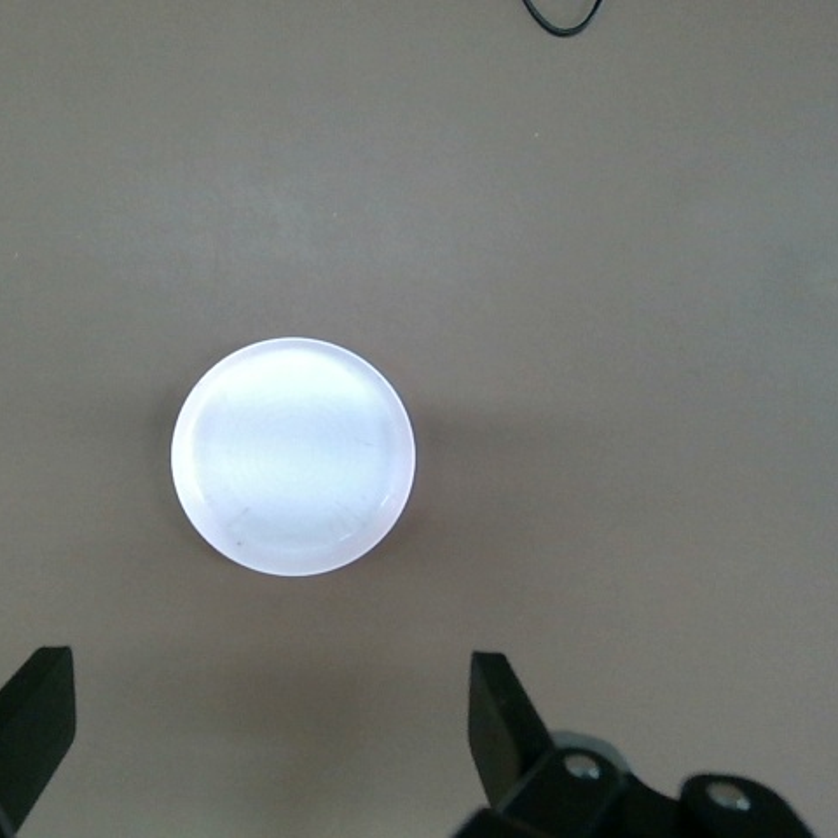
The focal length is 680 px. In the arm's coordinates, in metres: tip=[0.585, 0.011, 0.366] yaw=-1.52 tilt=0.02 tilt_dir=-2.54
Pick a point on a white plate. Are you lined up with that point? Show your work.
White plate: at (292, 453)
Spot straight below the gripper: (299, 438)
Error right in the image ≈ -0.006 m
Error up in the image ≈ -0.012 m
Image right, in the arm's axes = (cos(yaw), sin(yaw)) = (cos(-1.52), sin(-1.52)) = (0.051, -0.999)
Image up, in the arm's axes = (-sin(yaw), cos(yaw)) = (0.999, 0.051)
Move = error right · image right + error up · image up = -0.006 · (0.051, -0.999) + (-0.012) · (0.999, 0.051) = (-0.012, 0.005) m
Target = tip + move = (0.585, 0.011) + (-0.012, 0.005) = (0.573, 0.016) m
Length of the move = √((-0.012)² + 0.005²) = 0.013 m
Lined up (within 0.02 m)? 0.013 < 0.02, so yes
